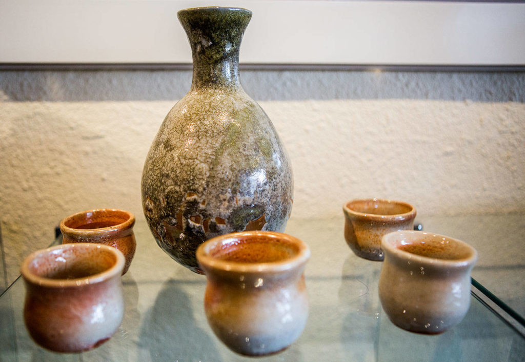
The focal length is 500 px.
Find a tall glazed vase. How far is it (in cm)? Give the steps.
Position in the image: (215, 150)
Endpoints: (200, 272), (221, 9)
Size in pixels = √((221 - 200)² + (272 - 9)²) = 264 px
True size ≈ 15.3 cm
Depth = focal length × true size / size in pixels = 500 × 15.3 / 264 = 29.0 cm
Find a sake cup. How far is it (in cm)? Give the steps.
Position in the image: (255, 290)
Endpoints: (246, 231), (265, 354)
Size in pixels = √((265 - 246)² + (354 - 231)²) = 124 px
True size ≈ 5.9 cm
Depth = focal length × true size / size in pixels = 500 × 5.9 / 124 = 23.8 cm
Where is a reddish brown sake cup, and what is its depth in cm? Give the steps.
Position in the image: (102, 230)
Endpoints: (61, 221), (134, 237)
Size in pixels = √((134 - 61)² + (237 - 221)²) = 75 px
True size ≈ 4.9 cm
Depth = focal length × true size / size in pixels = 500 × 4.9 / 75 = 32.7 cm
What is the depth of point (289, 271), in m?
0.233
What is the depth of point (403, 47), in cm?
41.4
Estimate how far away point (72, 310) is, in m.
0.237
